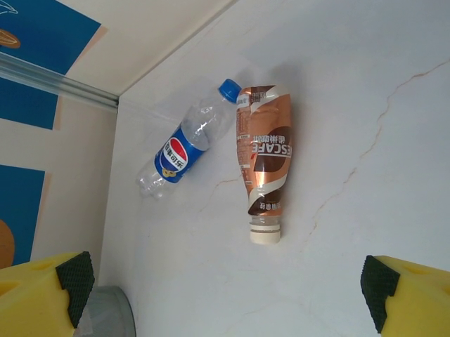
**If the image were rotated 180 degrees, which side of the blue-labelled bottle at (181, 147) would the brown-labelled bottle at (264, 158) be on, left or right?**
left

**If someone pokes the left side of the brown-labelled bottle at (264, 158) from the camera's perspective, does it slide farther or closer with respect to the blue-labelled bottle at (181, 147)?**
farther

